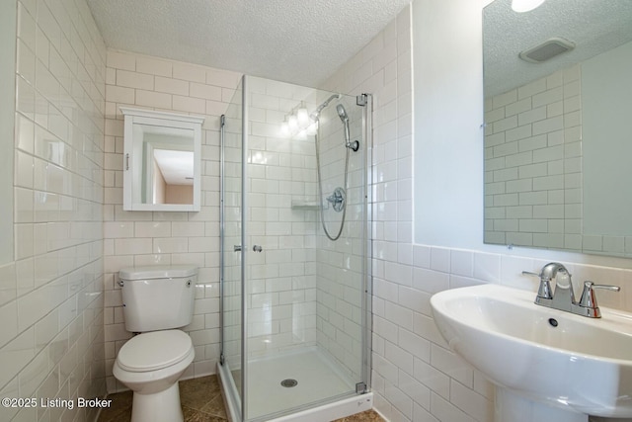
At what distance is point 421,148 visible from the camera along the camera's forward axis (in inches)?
59.0

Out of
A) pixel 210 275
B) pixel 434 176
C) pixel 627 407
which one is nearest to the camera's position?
pixel 627 407

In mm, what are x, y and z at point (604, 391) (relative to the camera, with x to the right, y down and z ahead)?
(582, 364, 580)

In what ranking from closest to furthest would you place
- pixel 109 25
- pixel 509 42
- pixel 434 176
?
pixel 509 42 → pixel 434 176 → pixel 109 25

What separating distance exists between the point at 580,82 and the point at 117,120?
98.1 inches

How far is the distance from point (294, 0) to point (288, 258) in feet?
4.95

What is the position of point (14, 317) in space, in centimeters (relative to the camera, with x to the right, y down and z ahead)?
(-89, 31, 85)

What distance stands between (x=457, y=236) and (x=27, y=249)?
1642 mm

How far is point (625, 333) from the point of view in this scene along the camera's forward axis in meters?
0.70

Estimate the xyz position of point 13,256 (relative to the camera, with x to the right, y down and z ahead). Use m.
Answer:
(-0.91, 0.14, 0.86)

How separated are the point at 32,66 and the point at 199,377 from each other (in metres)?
2.12

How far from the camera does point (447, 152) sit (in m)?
1.37

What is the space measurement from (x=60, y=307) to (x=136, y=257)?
2.84 feet

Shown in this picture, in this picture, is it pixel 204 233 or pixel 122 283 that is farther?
pixel 204 233

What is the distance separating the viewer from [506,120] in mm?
1134

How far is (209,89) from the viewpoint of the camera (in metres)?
2.25

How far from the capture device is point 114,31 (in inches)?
70.8

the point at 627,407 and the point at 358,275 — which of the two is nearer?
the point at 627,407

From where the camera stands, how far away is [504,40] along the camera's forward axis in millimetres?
1155

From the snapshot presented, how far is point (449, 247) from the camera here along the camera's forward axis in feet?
4.42

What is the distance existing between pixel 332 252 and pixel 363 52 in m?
1.38

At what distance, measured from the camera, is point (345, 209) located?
6.41ft

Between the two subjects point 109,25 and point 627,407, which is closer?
point 627,407
